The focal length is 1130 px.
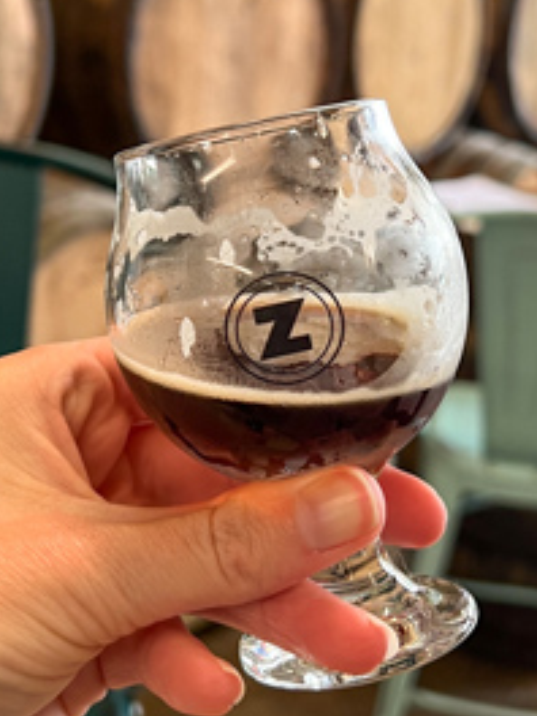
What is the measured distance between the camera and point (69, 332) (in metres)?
1.77

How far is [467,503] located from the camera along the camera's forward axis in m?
2.26

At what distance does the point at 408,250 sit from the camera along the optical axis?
1.93 ft

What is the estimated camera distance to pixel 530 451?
184 centimetres

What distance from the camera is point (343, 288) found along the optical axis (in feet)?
1.87

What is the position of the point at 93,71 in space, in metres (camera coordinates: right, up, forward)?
(-0.32, 0.52, 2.05)

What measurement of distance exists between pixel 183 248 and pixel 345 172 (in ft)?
0.30

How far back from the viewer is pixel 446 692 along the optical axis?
234cm

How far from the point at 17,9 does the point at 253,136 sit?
1373 millimetres

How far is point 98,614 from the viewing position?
23.3 inches

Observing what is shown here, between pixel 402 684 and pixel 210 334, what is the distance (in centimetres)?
156

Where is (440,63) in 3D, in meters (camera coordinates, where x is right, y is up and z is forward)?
(0.44, 0.76, 2.87)

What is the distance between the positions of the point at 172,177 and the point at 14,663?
27 cm

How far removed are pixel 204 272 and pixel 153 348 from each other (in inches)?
2.0

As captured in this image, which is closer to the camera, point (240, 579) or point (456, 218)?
point (240, 579)

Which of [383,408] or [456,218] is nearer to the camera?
[383,408]

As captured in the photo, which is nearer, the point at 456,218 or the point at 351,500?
the point at 351,500

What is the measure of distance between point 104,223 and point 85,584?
1233 millimetres

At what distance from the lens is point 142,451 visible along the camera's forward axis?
2.69ft

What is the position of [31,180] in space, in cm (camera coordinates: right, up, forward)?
(-27, 20, 127)

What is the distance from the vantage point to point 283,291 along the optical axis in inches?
22.2
